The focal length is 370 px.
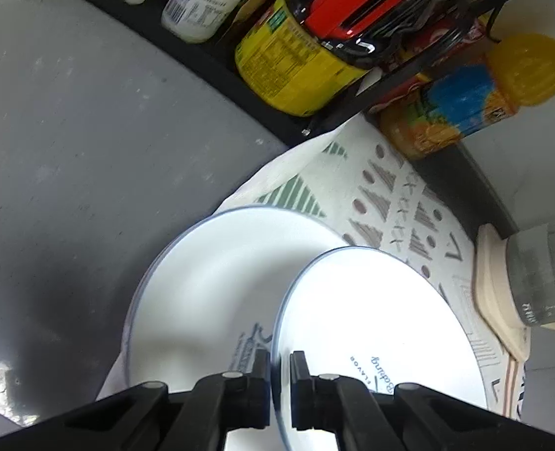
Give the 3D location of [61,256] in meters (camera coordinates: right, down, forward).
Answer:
(-0.130, 0.015, 0.194)

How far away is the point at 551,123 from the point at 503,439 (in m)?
0.508

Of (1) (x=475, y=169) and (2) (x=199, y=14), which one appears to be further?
(1) (x=475, y=169)

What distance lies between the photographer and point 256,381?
4.04 inches

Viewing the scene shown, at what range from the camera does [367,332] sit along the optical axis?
197 mm

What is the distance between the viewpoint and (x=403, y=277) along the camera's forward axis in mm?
205

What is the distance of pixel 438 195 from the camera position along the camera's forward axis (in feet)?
1.516

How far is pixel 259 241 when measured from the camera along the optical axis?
9.50 inches

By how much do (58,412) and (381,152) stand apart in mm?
399

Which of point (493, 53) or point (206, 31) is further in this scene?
point (493, 53)

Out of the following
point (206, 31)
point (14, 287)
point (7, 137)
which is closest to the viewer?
point (14, 287)

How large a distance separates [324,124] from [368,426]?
26.2cm

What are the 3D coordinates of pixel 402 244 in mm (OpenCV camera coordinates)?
(137, 19, 385)

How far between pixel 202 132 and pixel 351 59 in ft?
0.421

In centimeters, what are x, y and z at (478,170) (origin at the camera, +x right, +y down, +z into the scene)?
(30.8, -9.2, 50.2)

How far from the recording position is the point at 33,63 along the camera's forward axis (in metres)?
0.214

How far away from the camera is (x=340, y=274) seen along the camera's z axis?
0.190m

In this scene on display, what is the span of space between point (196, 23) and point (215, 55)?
3.7 centimetres

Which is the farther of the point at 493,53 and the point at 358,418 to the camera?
the point at 493,53

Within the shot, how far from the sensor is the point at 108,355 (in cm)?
19.1

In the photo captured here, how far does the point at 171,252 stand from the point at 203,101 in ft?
0.508

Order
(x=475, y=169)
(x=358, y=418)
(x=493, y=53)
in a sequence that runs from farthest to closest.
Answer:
(x=475, y=169), (x=493, y=53), (x=358, y=418)

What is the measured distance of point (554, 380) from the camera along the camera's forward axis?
853 mm
